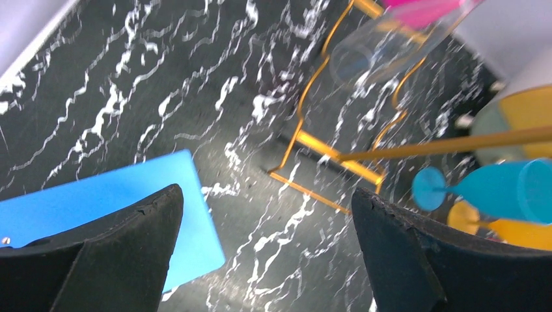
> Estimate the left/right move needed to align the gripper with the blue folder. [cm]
24.5 cm to the left
